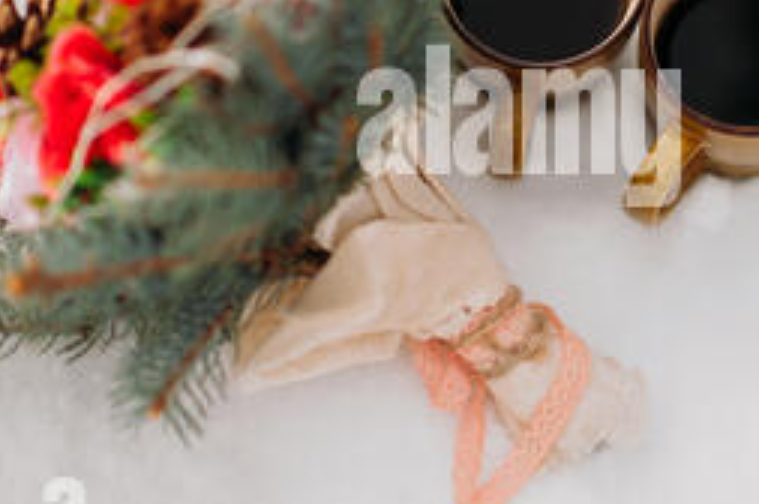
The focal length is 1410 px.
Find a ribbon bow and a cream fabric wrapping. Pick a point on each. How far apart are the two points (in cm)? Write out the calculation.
Ribbon bow: at (469, 403), depth ≈ 68.5 cm
Cream fabric wrapping: at (415, 301), depth ≈ 62.9 cm
Gap across the image ≈ 5.9 cm
Depth gap = 68.5 - 62.9 = 5.6 cm
Straight-line distance = sqrt(gap across the image^2 + depth gap^2) = sqrt(5.9^2 + 5.6^2) = 8.1 cm
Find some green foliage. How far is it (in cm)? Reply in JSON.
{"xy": [223, 151], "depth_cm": 49.0}
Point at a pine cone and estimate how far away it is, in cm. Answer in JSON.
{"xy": [163, 19], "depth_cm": 50.2}
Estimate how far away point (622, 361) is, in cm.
70.3
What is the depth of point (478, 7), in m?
0.66
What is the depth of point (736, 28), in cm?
66.9
